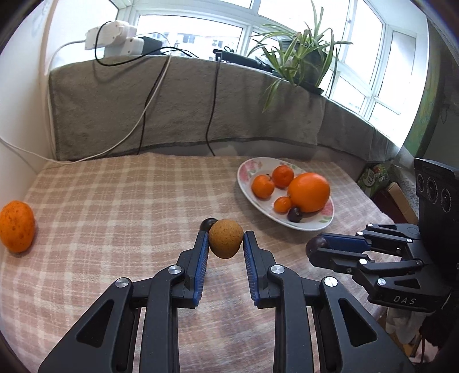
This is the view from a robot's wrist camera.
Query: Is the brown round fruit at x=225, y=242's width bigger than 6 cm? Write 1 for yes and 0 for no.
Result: 0
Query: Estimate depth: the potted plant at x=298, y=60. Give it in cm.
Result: Estimated at 21.6 cm.
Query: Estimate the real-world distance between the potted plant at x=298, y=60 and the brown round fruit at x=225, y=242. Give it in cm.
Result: Looks like 29.6 cm.
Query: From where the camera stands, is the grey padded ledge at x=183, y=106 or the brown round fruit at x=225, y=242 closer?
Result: The brown round fruit is the nearer one.
